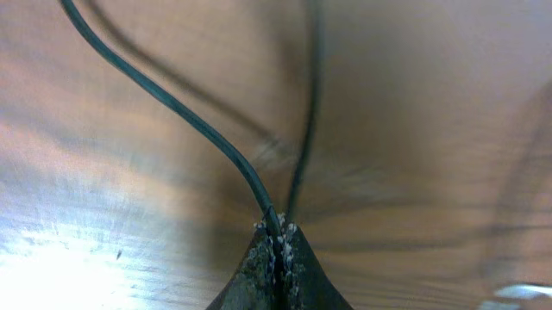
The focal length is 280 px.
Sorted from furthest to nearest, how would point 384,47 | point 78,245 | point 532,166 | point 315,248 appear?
1. point 532,166
2. point 384,47
3. point 315,248
4. point 78,245

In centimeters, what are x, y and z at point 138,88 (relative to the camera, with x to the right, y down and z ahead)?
(-6.3, -3.1, 13.1)

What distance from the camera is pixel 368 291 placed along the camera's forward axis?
15.9 centimetres

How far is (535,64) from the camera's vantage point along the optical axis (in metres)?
0.219

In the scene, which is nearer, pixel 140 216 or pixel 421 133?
pixel 140 216

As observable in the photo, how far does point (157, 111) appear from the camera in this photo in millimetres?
133

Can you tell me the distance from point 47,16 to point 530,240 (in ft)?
1.059

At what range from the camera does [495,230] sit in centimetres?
19.3

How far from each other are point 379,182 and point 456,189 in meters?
0.062

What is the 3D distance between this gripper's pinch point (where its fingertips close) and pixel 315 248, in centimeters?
6.3

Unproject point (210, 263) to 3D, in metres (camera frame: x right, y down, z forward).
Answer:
(-0.030, 0.053, 0.134)

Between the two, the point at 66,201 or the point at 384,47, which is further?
the point at 384,47

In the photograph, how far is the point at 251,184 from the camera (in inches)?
5.65

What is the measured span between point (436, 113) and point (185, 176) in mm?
164

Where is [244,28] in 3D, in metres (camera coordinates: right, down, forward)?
(-0.015, -0.067, 0.149)

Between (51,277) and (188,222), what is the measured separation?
0.190 feet

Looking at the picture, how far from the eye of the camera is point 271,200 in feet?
0.479

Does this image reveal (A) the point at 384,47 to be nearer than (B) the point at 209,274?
No

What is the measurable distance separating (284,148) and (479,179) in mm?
144

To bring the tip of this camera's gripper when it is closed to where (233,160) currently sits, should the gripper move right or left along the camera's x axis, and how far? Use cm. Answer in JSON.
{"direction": "left", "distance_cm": 2.0}

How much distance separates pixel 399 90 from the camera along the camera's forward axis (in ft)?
0.581

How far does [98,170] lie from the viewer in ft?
0.405

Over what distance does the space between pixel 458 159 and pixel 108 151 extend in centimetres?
20.9

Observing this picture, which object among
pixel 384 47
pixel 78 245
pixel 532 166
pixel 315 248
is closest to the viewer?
pixel 78 245

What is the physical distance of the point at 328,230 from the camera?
154mm

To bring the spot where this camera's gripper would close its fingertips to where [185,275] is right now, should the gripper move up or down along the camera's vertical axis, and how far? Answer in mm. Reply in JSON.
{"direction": "down", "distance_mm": 22}

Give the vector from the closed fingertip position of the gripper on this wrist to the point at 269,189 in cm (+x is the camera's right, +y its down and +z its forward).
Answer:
(-0.2, -1.6, 5.1)
